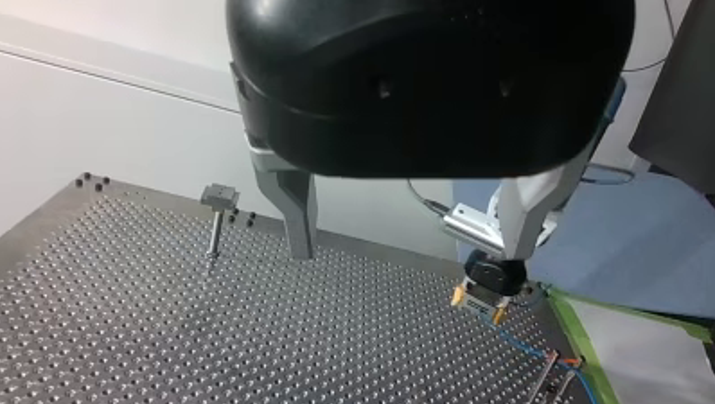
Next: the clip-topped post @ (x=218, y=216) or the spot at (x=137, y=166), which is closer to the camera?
the clip-topped post @ (x=218, y=216)
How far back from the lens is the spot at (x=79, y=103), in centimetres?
132.5cm
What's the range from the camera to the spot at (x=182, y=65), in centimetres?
149.0cm
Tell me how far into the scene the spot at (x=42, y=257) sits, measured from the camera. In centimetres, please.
69.0cm
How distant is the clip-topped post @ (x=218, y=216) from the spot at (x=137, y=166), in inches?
28.9in
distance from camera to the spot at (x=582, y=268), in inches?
42.4in
